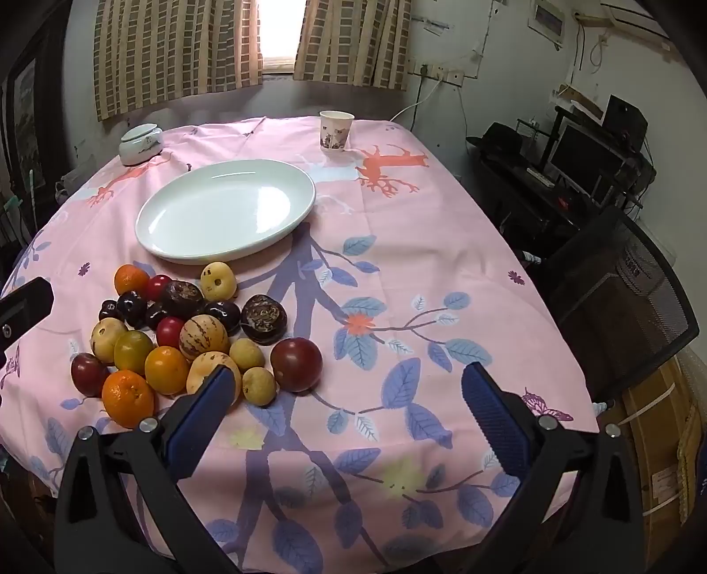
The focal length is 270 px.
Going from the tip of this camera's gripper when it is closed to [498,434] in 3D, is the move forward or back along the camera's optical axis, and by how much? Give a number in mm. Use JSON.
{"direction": "back", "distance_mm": 57}

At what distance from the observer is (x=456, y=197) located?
42.8 cm

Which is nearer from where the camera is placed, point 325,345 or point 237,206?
point 325,345

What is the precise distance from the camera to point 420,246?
0.321 metres

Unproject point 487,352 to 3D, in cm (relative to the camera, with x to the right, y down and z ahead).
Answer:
(13.0, 6.0, 23.0)

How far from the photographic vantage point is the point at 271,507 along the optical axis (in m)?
0.121

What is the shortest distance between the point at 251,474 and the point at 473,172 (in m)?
1.587

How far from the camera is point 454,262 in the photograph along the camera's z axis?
0.312m

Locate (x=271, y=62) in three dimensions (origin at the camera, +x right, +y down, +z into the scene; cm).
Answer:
(-34.7, -100.3, 85.2)

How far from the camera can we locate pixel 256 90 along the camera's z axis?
93.7 cm

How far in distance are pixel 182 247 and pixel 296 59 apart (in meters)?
0.989

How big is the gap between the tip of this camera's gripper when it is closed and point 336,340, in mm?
106

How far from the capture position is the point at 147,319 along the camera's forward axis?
0.661 feet

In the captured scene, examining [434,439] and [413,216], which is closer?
[434,439]

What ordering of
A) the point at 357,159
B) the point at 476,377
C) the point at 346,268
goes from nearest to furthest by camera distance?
the point at 476,377, the point at 346,268, the point at 357,159

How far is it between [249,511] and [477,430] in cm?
17.4

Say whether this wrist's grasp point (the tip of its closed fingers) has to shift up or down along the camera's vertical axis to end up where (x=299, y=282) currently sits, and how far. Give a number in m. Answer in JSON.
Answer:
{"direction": "up", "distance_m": 0.043}

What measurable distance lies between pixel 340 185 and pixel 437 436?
0.374 metres

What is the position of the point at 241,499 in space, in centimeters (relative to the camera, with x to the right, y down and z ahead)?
(-6.7, 12.9, 11.9)

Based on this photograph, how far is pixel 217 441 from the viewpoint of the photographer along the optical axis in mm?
158

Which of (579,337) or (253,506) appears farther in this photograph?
(579,337)

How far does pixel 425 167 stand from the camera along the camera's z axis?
0.492 meters

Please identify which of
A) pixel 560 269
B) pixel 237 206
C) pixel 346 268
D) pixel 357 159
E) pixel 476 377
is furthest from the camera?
pixel 560 269

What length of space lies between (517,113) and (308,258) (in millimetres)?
1509

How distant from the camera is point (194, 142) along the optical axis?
0.541m

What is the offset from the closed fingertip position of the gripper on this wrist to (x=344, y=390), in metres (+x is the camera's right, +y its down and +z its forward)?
(-0.005, 0.043, 0.073)

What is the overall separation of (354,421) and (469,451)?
0.091 metres
